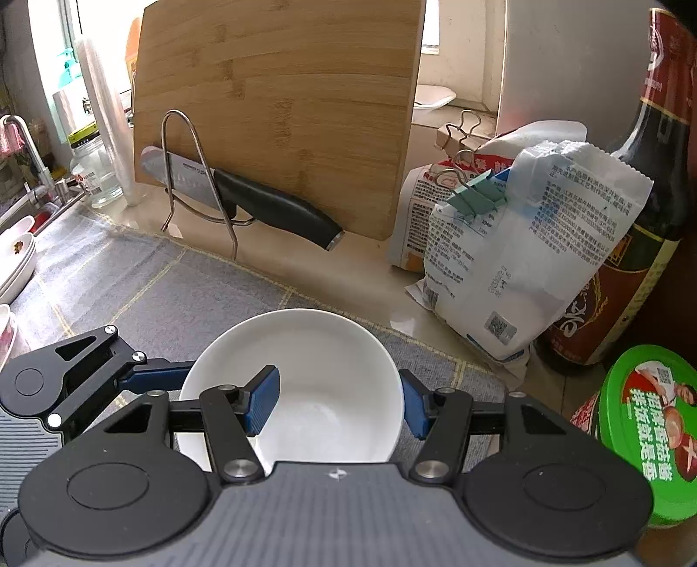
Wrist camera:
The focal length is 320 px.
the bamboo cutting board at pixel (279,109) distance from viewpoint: 21.9 cm
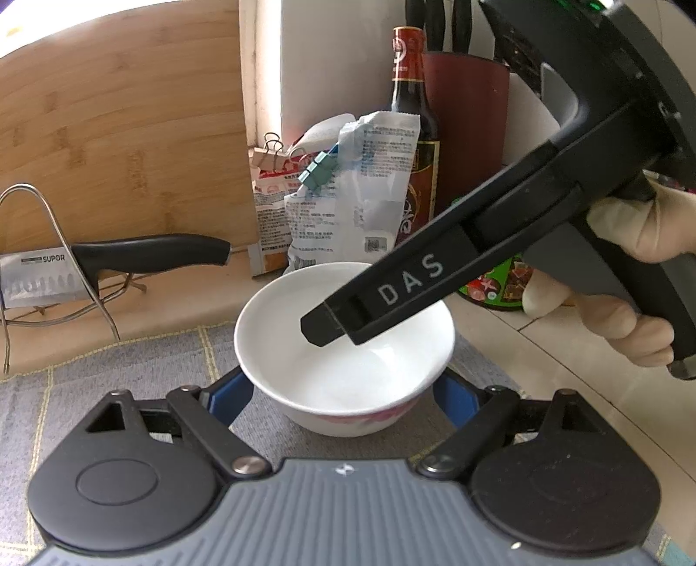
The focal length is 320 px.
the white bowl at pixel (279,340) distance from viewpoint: 17.4 cm
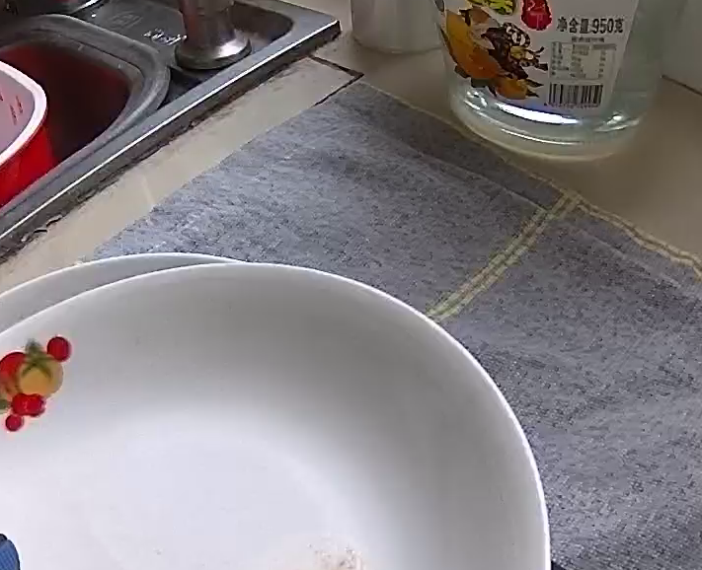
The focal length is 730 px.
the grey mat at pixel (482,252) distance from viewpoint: 26.6 cm
